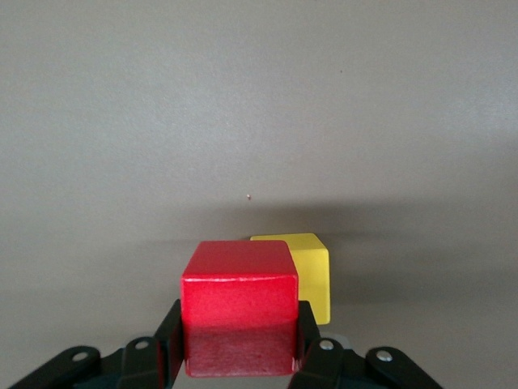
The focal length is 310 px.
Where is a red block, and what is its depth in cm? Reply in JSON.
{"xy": [239, 284], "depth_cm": 13.0}
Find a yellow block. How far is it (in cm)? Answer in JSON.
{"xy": [310, 254], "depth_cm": 19.2}
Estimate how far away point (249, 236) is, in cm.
23.8
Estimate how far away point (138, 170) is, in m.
0.231
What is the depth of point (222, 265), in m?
0.140
